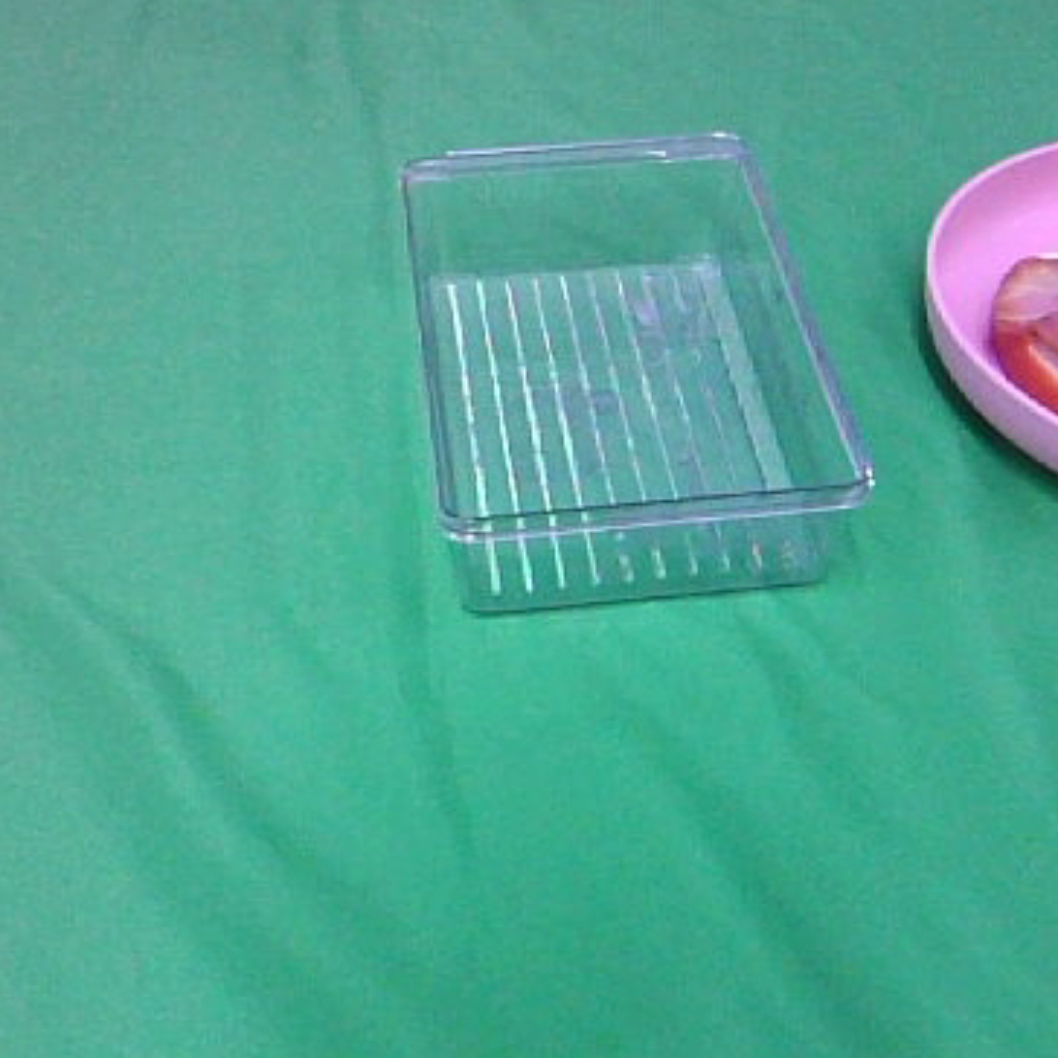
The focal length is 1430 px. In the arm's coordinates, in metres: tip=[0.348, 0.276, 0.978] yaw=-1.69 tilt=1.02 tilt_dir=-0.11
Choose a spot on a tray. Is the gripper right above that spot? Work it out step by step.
Tray: at (640, 510)
Going straight down, the gripper lands: below the picture
Gap right in the picture ≈ 0.033 m
Gap up in the picture ≈ 0.237 m
Picture right, in the arm's axes = (cos(yaw), sin(yaw)) = (cos(-1.69), sin(-1.69)) = (-0.119, -0.993)
Picture up, in the arm's axes = (-sin(yaw), cos(yaw)) = (0.993, -0.119)
Move = gap right × picture right + gap up × picture up = 0.033 × (-0.119, -0.993) + 0.237 × (0.993, -0.119) = (0.231, -0.061) m
Goal = tip + move = (0.348, 0.276) + (0.231, -0.061) = (0.579, 0.215) m
Distance to move = √(0.231² + (-0.061)²) = 0.239 m
Lined up (within 0.02 m)? 0.239 ≥ 0.02, so no
